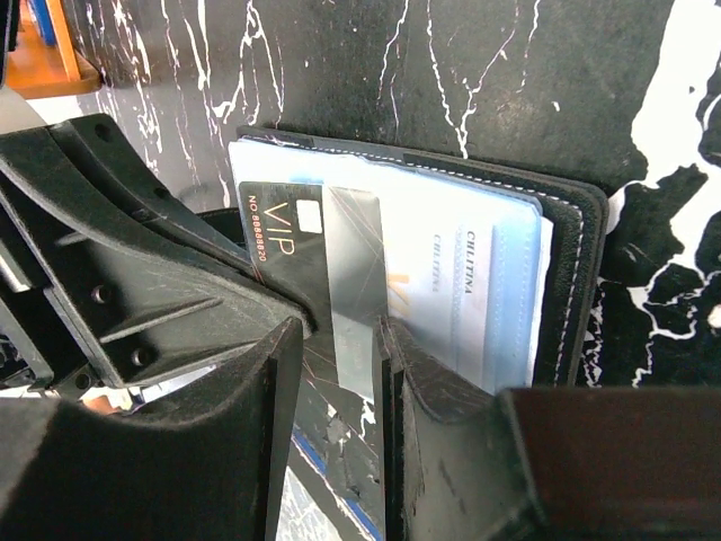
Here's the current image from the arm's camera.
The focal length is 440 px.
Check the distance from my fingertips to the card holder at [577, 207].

Roughly 3.4 inches.

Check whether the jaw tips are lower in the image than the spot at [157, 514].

No.

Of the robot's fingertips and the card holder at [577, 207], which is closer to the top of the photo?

The card holder at [577, 207].

